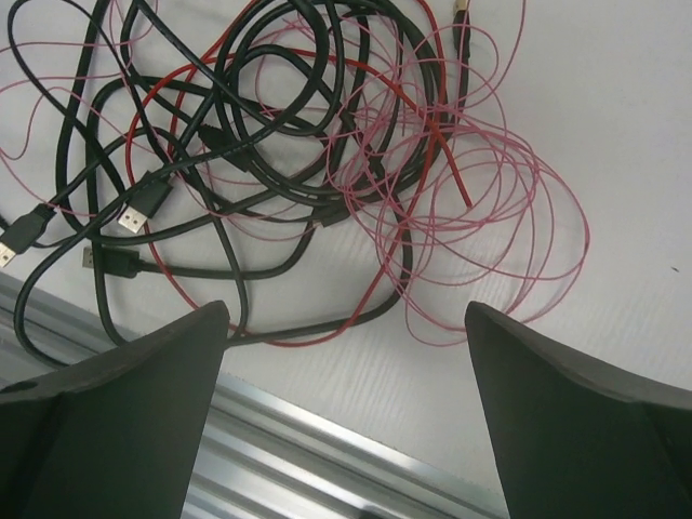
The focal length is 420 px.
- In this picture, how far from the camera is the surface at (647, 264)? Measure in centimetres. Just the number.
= 26
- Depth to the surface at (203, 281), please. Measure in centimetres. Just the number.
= 30
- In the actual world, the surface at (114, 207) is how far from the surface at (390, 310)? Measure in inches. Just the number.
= 8
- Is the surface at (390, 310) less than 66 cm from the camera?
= yes
